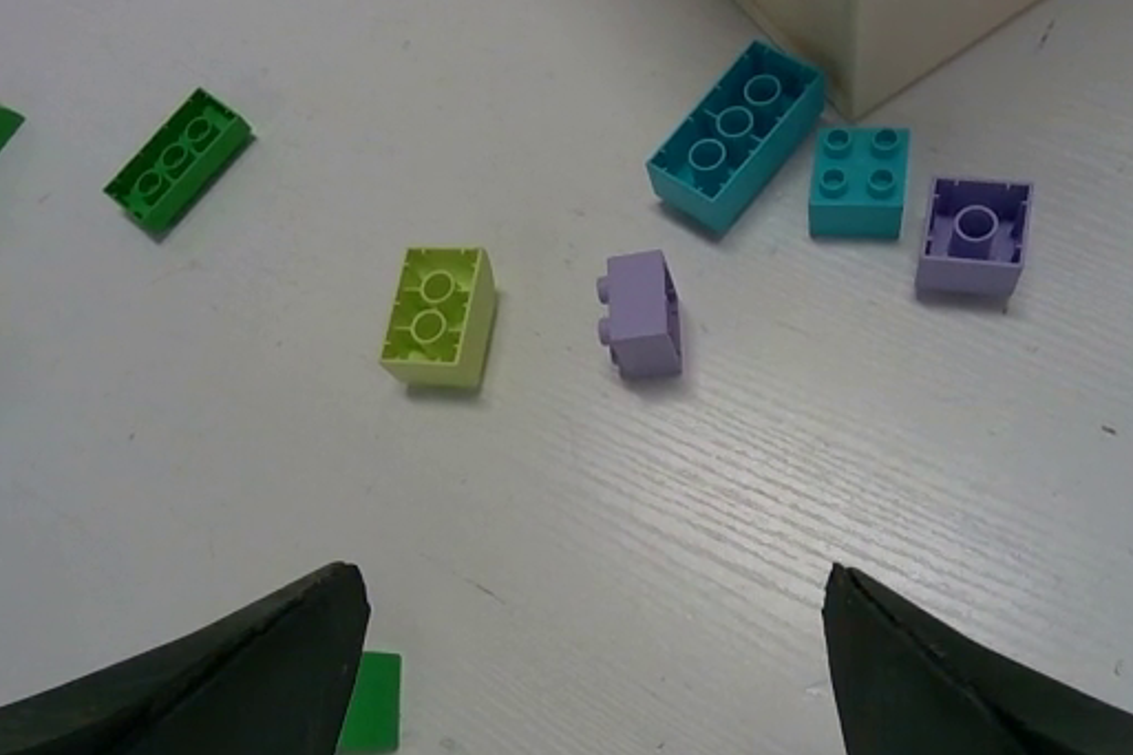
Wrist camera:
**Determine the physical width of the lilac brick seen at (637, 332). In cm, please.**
2.4

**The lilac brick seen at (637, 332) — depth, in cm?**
28.1

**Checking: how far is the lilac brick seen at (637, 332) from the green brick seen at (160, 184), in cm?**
24.1

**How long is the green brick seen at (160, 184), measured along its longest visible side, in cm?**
6.4

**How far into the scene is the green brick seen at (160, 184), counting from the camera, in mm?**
373

